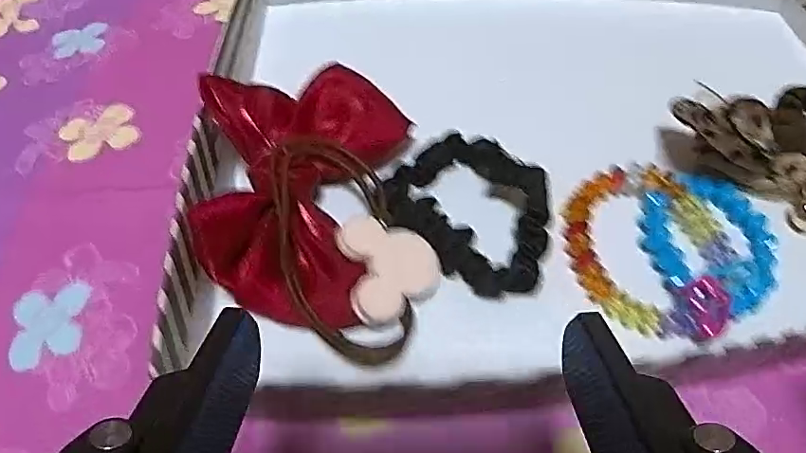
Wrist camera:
[request] Suppose the red bow gets bumped leftward in the photo. Does that move it toward the centre?
[reply] no
[request] Trading the positions of the black scrunchie and the red bow, which of them, the red bow or the black scrunchie, moves to the right?
[reply] the red bow
[request] Compared with the red bow, does the black scrunchie have more room between it and the photo's bottom edge?
[reply] yes
